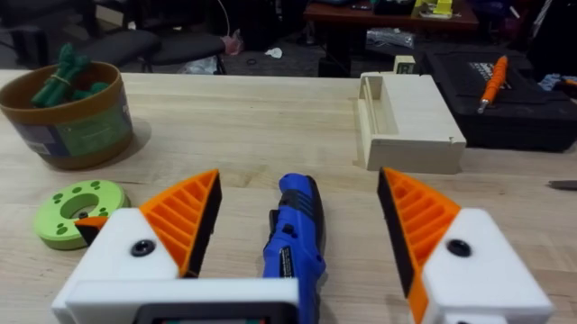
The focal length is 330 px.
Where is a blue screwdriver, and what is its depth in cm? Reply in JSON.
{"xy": [293, 235], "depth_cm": 30.4}
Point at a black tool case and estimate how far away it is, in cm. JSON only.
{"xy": [505, 90], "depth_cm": 46.0}
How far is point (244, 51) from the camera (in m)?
3.116
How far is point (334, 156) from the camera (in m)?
0.453
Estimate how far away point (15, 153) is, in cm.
46.6
